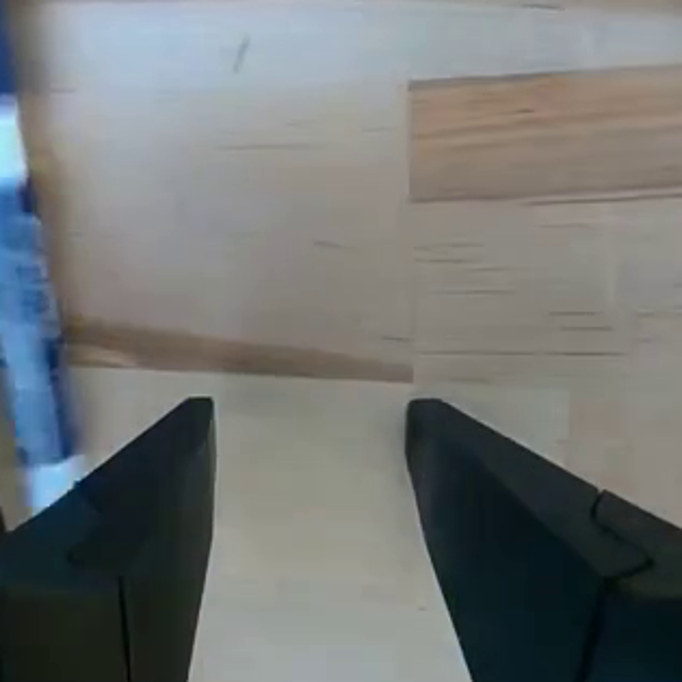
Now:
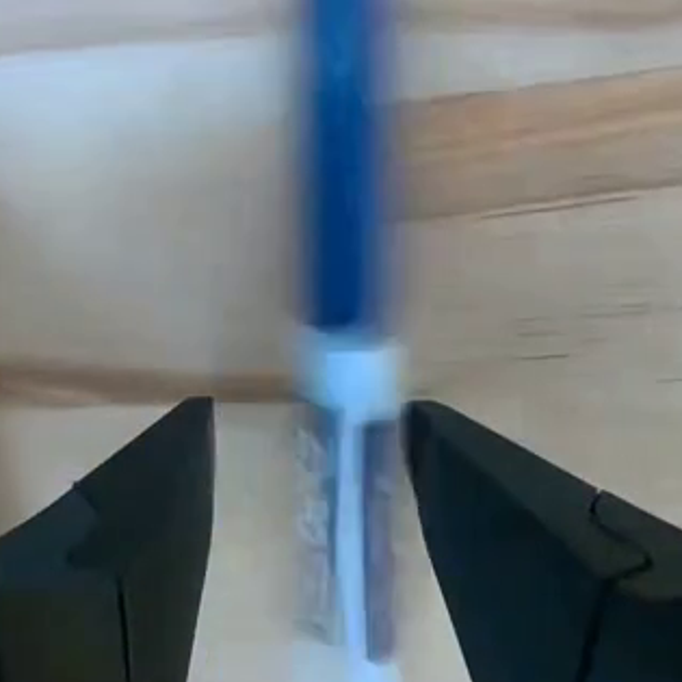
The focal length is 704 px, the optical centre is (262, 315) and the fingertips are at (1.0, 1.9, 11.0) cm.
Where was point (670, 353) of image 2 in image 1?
out of view
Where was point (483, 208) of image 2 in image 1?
[539, 194]
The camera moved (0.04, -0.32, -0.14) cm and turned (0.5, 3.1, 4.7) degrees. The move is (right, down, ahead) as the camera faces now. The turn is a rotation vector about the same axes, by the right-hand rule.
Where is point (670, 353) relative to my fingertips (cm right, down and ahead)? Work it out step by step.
Match in image 1: out of view, so can't triangulate
Estimated depth ≈ 9.8 cm
Right of the camera = (x − centre x) × depth / focal length = (670 − 262) × 9.8 / 704 = 5.7 cm
Down from the camera = (y − centre y) × depth / focal length = (353 − 315) × 9.8 / 704 = 0.5 cm
Offset = (right, down, depth) − fingertips = (5.7, 0.5, 9.8) − (1.0, 1.9, 11.0) = (4.7, -1.4, -1.2) cm
Would closing now pinch that exact spot? maybe
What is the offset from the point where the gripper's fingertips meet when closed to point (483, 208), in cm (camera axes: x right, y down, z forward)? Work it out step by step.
Match in image 1: (539, 194)
Lens distortion: small
Without the rotation = (539, 194) rotated by (-0.5, -3.1, -4.7) degrees = (485, 182)
Disparity in y = 182 − 208 = -26 px
Pixels from centre = 182 − 315 = -133 px
Depth = (focal length × move down − pixels from centre × move ahead) / disparity = (704 × (-0.32) − (-133) × (-0.14)) / (-26) = (-225.28 − 18.62) / (-26) = -243.9 / (-26) = 9.4 cm
Right of the camera = (x − centre x) × depth / focal length = (483 − 262) × 9.4 / 704 = 3.0 cm
Down from the camera = (y − centre y) × depth / focal length = (208 − 315) × 9.4 / 704 = -1.4 cm
Offset = (right, down, depth) − fingertips = (3.0, -1.4, 9.4) − (1.0, 1.9, 11.0) = (2.0, -3.3, -1.6) cm
Would closing now pinch that exact spot? no
